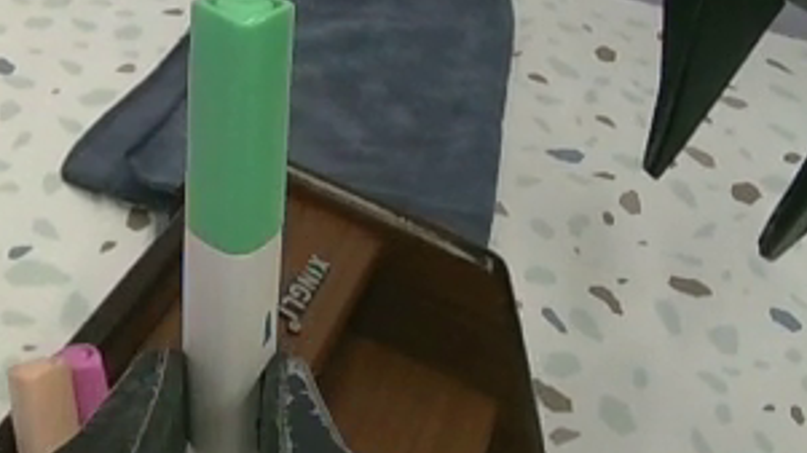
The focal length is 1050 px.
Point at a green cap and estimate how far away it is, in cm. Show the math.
Position in the image: (245, 30)
Opposite edges: (188, 120), (288, 125)
Apparent size = √((288 - 188)² + (125 - 120)²) = 100 px
Actual size ≈ 1.2 cm
Distance = focal length × actual size / apparent size = 1050 × 1.2 / 100 = 12.6 cm
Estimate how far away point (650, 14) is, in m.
0.713
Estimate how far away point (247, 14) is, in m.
0.117
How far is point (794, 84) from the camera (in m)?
0.669
